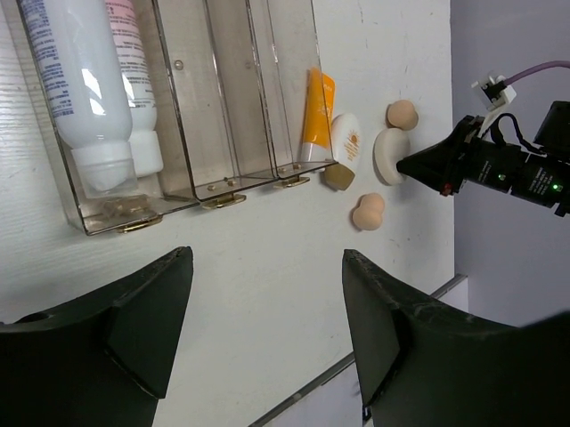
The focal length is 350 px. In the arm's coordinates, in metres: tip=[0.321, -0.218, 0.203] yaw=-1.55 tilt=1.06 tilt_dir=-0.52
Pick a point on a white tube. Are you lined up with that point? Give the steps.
White tube: pixel (69, 35)
Spot straight below the gripper: (138, 233)
Gap right in the image ≈ -0.051 m
Gap up in the image ≈ 0.114 m
Image right, in the arm's axes = (cos(yaw), sin(yaw)) = (cos(-1.55), sin(-1.55)) = (0.021, -1.000)
Image up, in the arm's axes = (-sin(yaw), cos(yaw)) = (1.000, 0.021)
Move = gap right · image right + gap up · image up = -0.051 · (0.021, -1.000) + 0.114 · (1.000, 0.021) = (0.113, 0.053) m
New position = tip + move = (0.321, -0.218) + (0.113, 0.053) = (0.434, -0.165) m
Length of the move = √(0.113² + 0.053²) = 0.125 m
Lined up (within 0.02 m)? 0.125 ≥ 0.02, so no
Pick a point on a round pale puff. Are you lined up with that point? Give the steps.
Round pale puff: pixel (393, 147)
Spot straight below the gripper: (138, 233)
Gap right in the image ≈ 0.384 m
Gap up in the image ≈ 0.106 m
Image right, in the arm's axes = (cos(yaw), sin(yaw)) = (cos(-1.55), sin(-1.55)) = (0.021, -1.000)
Image up, in the arm's axes = (-sin(yaw), cos(yaw)) = (1.000, 0.021)
Move = gap right · image right + gap up · image up = 0.384 · (0.021, -1.000) + 0.106 · (1.000, 0.021) = (0.114, -0.382) m
New position = tip + move = (0.321, -0.218) + (0.114, -0.382) = (0.435, -0.600) m
Length of the move = √(0.114² + (-0.382)²) = 0.399 m
Lined up (within 0.02 m)? 0.399 ≥ 0.02, so no
